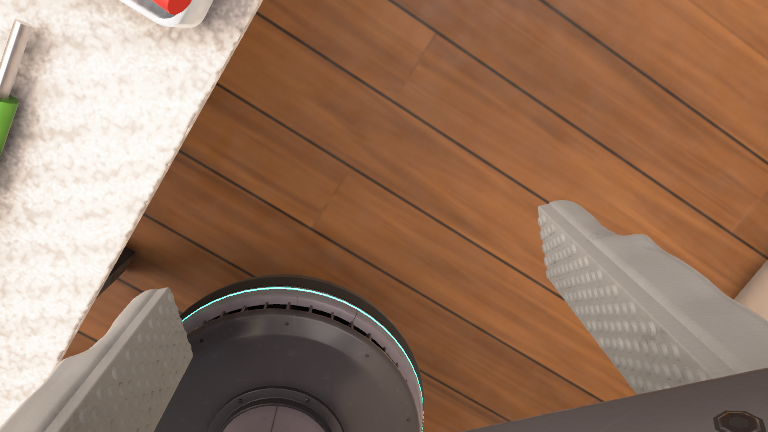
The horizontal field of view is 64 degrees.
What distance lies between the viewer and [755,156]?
1053 millimetres

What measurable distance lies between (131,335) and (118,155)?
165 millimetres

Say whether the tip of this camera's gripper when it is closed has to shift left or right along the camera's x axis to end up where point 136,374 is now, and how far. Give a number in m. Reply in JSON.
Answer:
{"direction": "left", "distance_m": 0.053}

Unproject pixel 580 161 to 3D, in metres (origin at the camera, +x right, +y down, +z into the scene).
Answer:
(0.335, -0.093, 1.046)

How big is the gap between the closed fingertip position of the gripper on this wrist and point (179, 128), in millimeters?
152

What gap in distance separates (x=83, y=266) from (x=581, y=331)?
0.993 meters

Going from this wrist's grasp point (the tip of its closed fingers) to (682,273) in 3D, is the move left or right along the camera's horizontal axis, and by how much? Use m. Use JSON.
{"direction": "right", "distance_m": 0.065}

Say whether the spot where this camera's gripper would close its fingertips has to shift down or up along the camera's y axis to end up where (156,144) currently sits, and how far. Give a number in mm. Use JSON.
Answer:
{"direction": "up", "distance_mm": 54}

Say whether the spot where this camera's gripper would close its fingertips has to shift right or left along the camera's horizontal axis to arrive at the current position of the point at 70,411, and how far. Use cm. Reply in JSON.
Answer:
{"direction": "left", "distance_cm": 5.5}

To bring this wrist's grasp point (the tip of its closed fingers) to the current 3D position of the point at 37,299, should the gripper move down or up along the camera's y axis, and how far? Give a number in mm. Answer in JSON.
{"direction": "down", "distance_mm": 22}

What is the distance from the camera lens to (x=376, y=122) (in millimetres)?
1018

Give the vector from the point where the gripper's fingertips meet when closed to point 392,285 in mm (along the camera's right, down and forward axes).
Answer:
(22, 104, 915)

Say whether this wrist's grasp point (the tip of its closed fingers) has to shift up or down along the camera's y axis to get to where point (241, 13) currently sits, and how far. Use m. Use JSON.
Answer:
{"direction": "up", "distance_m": 0.111}

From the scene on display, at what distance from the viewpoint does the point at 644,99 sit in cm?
102.0

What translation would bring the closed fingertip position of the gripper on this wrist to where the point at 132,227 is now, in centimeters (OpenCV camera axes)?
(-11.7, -1.4, 11.9)

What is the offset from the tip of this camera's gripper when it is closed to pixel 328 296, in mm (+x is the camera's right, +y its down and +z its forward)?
(-73, 96, 698)

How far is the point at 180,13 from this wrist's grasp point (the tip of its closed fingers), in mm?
137

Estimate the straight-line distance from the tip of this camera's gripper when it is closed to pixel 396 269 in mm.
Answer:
910

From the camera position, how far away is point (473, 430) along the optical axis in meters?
0.073

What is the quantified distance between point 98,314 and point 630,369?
1.133 meters
